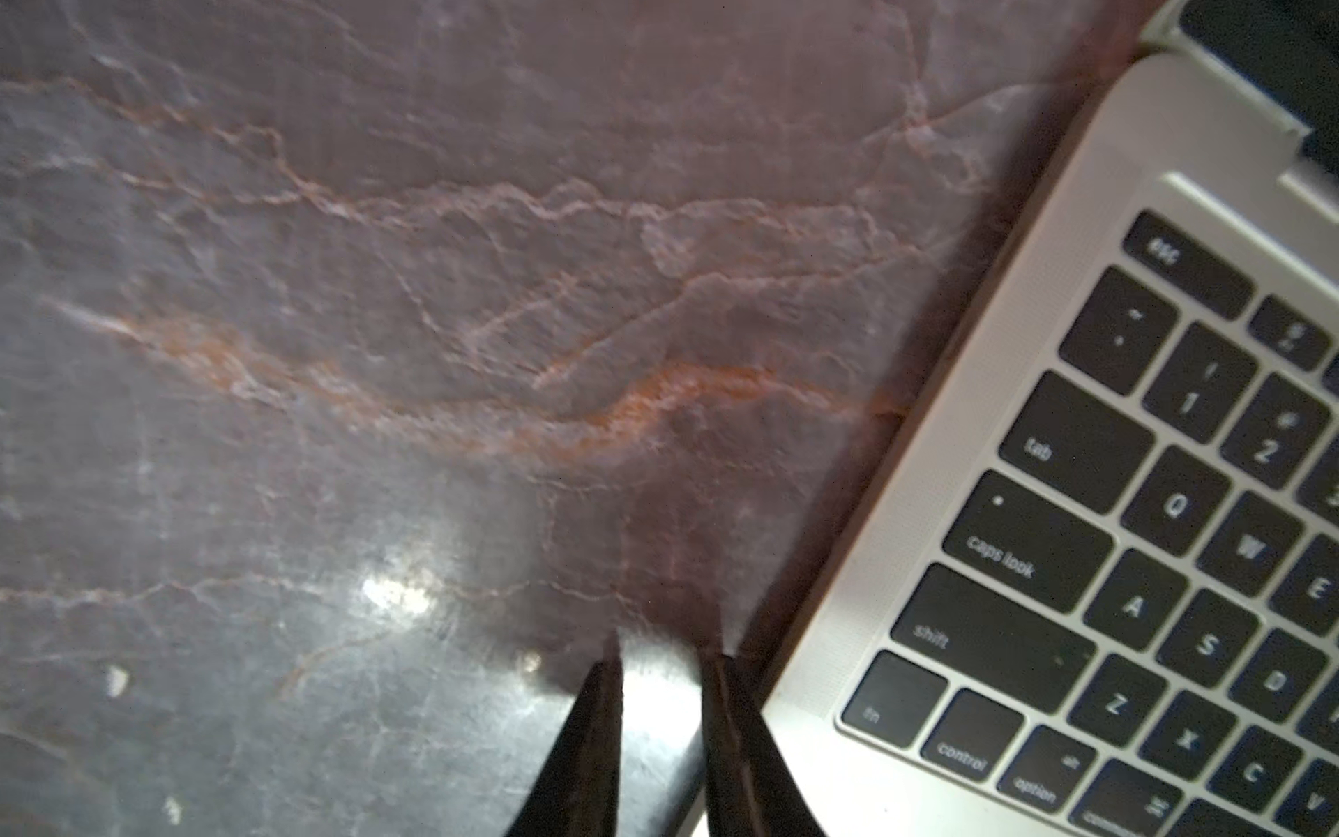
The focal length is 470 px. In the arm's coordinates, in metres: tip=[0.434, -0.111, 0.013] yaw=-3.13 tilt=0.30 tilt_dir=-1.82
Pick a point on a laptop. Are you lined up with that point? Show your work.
Laptop: at (1062, 655)
Where the gripper would land: (665, 675)
Error right in the picture ≈ 0.081 m
Error up in the picture ≈ 0.003 m
Picture right, in the arm's axes = (cos(yaw), sin(yaw)) = (cos(-3.13), sin(-3.13)) = (-1.000, -0.012)
Picture up, in the arm's axes = (-sin(yaw), cos(yaw)) = (0.012, -1.000)
Move = error right · picture right + error up · picture up = 0.081 · (-1.000, -0.012) + 0.003 · (0.012, -1.000) = (-0.081, -0.004) m
Goal = tip + move = (0.434, -0.111) + (-0.081, -0.004) = (0.353, -0.115) m
Length of the move = √((-0.081)² + (-0.004)²) = 0.081 m
Lined up (within 0.02 m)? 0.081 ≥ 0.02, so no
